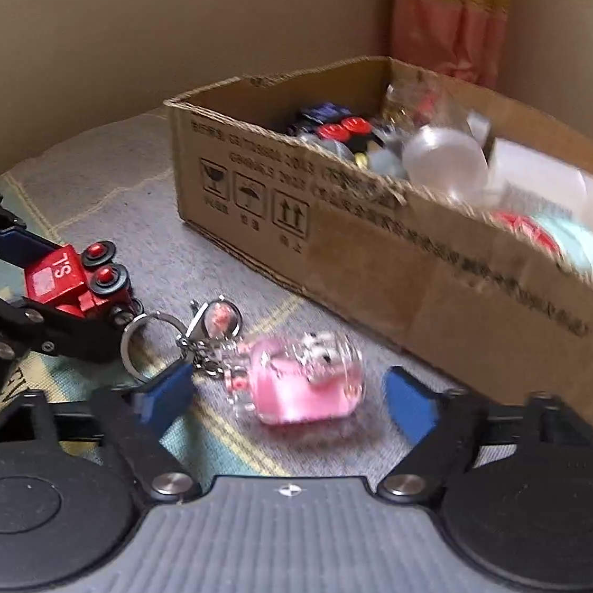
how wide would u say the pink keychain charm at <280, 379> is
(Unit: millimeters) A rough figure will do.
Answer: 30 mm
camera to the box distance pls
(Unit: millimeters) A rough figure will do.
Answer: 132 mm
